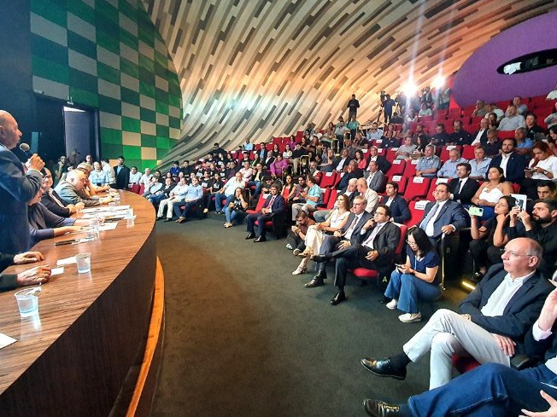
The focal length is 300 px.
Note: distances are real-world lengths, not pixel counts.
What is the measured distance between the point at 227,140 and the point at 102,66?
13.6 ft

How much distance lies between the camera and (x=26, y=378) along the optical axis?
68 cm

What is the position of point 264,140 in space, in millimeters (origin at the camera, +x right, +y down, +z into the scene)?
(-495, -2433, 10506)

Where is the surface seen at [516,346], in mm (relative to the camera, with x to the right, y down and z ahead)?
(1140, 662, 1403)

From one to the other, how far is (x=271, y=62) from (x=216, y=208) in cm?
582

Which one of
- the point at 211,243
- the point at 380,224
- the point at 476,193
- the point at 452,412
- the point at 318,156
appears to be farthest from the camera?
the point at 318,156

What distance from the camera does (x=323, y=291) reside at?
9.37ft

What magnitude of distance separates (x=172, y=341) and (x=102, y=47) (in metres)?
8.49

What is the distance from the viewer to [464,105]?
878cm

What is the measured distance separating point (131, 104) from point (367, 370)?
9.35m

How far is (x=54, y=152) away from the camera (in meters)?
6.31

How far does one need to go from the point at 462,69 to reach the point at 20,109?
36.3 feet

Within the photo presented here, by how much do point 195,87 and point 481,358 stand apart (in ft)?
36.3

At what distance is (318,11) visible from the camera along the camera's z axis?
8146 mm

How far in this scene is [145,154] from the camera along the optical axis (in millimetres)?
9308

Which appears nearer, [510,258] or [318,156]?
[510,258]

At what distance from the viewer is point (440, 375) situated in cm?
142

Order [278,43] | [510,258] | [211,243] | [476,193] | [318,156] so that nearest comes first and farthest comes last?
[510,258] → [476,193] → [211,243] → [318,156] → [278,43]

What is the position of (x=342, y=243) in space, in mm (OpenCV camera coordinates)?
(657, 361, 3032)

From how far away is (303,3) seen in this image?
7.95 metres

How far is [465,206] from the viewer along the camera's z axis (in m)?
3.53

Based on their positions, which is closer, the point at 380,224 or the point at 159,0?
the point at 380,224

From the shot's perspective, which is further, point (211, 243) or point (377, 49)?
point (377, 49)
